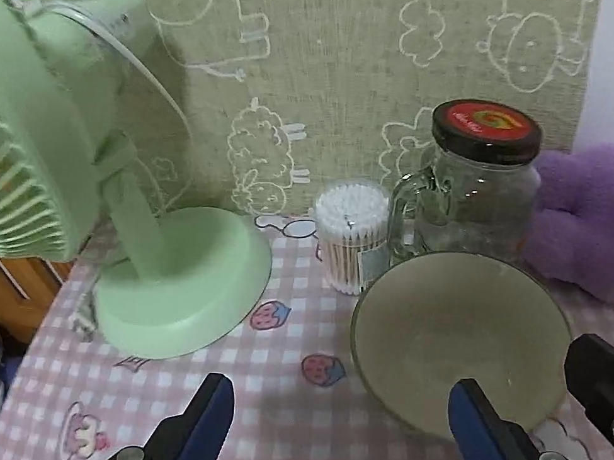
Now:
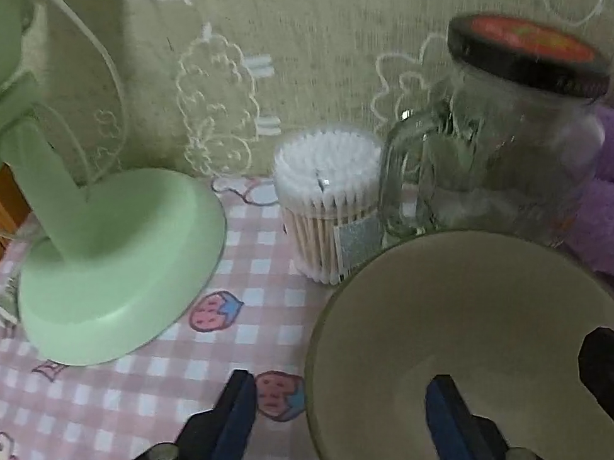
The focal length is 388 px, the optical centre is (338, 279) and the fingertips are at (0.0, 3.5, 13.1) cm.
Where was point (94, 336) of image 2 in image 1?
[173, 335]
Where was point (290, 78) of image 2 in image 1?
[318, 141]
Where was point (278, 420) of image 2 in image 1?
[323, 386]
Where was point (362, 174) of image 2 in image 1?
[376, 217]
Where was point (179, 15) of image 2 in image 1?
[232, 89]
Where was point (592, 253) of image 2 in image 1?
[543, 264]
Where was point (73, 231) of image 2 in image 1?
[151, 255]
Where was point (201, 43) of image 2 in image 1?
[249, 111]
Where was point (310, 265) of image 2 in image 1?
[339, 280]
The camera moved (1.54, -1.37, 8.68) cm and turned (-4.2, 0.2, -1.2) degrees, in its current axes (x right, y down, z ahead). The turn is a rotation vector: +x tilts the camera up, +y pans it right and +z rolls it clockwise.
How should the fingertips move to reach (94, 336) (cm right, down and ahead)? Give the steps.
In image 1: (173, 335)
Lens distortion: too large to triangulate
Depth ≈ 19.4 cm
Right of the camera ≈ -14.3 cm
Down from the camera ≈ 3.3 cm
Offset = (right, down, depth) − fingertips = (-14.3, 3.3, 19.4) − (0.0, 3.5, 13.1) = (-14.3, -0.2, 6.3) cm
Is that point where the fingertips would close? no
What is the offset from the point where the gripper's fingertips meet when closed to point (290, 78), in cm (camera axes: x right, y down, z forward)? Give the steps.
In image 1: (318, 141)
Lens distortion: too large to triangulate
Depth ≈ 23.1 cm
Right of the camera ≈ -3.2 cm
Down from the camera ≈ -13.3 cm
Offset = (right, down, depth) − fingertips = (-3.2, -13.3, 23.1) − (0.0, 3.5, 13.1) = (-3.2, -16.8, 10.0) cm
Is that point where the fingertips would close? no
